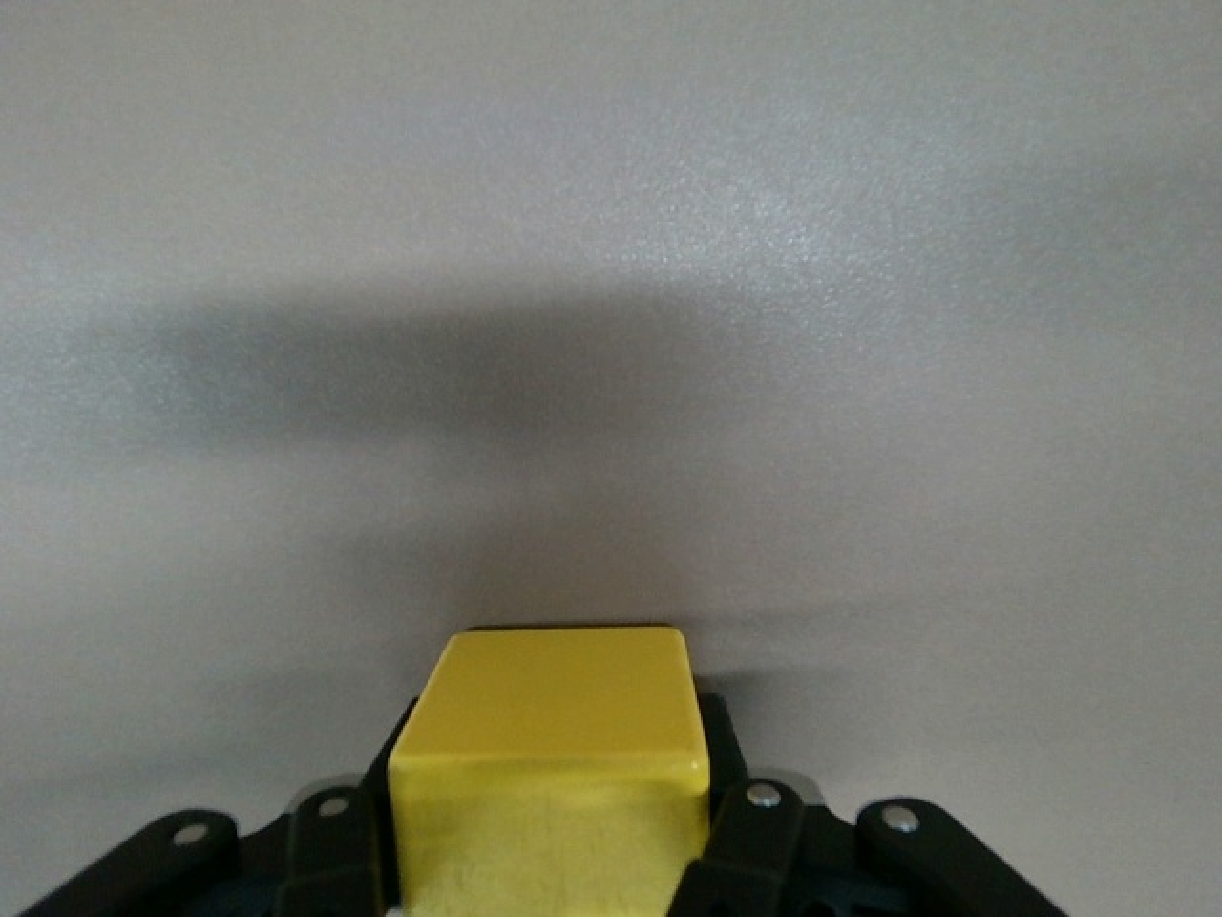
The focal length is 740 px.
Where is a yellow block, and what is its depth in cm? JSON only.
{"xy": [548, 759], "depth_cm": 11.4}
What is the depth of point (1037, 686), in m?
0.158
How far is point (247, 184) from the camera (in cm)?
13.7
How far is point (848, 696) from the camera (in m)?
0.158
